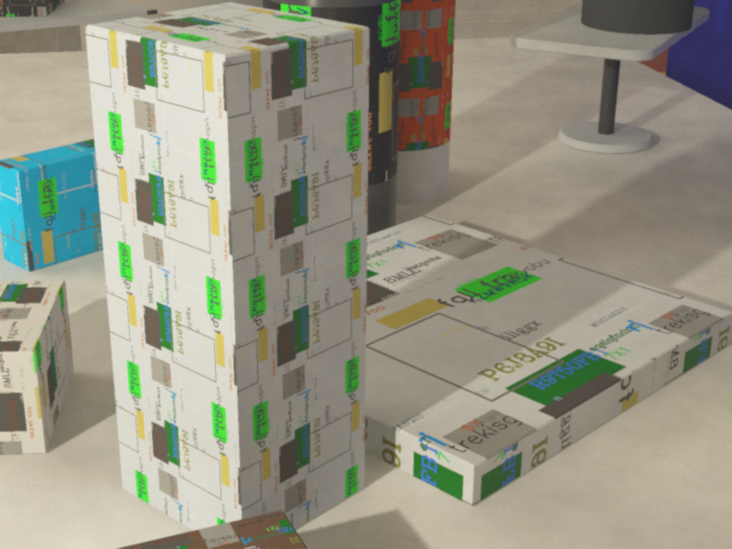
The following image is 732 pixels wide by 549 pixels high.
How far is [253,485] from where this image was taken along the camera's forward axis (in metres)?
0.449

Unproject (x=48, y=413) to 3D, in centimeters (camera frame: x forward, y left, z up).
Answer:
(53.7, 14.5, -6.3)

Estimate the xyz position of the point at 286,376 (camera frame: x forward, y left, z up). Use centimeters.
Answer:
(44.7, 3.0, -3.9)

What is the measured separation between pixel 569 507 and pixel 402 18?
41.1 centimetres

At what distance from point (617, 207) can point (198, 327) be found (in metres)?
0.486

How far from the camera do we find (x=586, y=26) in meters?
0.943

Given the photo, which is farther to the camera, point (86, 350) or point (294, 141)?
point (86, 350)

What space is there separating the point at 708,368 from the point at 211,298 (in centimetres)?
30.5

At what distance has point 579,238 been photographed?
0.789 metres

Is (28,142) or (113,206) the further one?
(28,142)

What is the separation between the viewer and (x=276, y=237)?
0.422 meters

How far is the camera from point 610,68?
97.4 cm

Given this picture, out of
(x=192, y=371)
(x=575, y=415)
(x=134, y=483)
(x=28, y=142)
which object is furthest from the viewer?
(x=28, y=142)

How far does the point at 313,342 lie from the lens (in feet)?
1.486

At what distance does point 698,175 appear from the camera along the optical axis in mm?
920

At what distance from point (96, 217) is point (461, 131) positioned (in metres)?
0.390

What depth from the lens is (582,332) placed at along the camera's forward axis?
23.82 inches

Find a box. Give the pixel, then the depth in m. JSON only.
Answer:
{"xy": [508, 352], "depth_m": 0.583}
